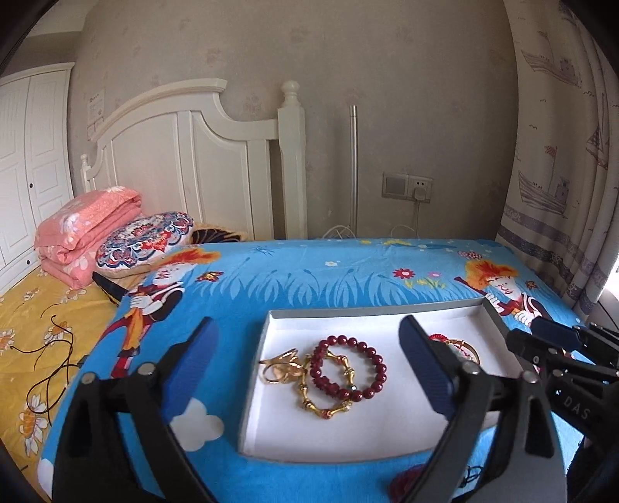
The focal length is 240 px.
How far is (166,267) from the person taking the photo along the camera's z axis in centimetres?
40.2

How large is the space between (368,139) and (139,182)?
105.1 centimetres

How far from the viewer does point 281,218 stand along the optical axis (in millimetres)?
864

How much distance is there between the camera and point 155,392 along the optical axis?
0.201ft

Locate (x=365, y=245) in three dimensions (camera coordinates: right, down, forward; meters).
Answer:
(0.115, -0.020, 0.475)

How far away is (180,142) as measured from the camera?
791mm

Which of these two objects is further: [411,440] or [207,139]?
[207,139]

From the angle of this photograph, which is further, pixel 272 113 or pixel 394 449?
pixel 272 113

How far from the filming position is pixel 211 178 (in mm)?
838

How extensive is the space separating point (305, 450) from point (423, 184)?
806 mm

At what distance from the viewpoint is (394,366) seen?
0.728 ft

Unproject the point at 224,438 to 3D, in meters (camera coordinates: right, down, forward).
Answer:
(-0.075, 0.163, 0.156)

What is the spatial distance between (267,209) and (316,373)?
0.717 meters

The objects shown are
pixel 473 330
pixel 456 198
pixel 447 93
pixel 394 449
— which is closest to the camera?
pixel 394 449

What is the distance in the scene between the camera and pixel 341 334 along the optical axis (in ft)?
0.861

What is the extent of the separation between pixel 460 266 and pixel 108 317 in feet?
3.001

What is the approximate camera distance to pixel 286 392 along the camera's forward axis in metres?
0.201

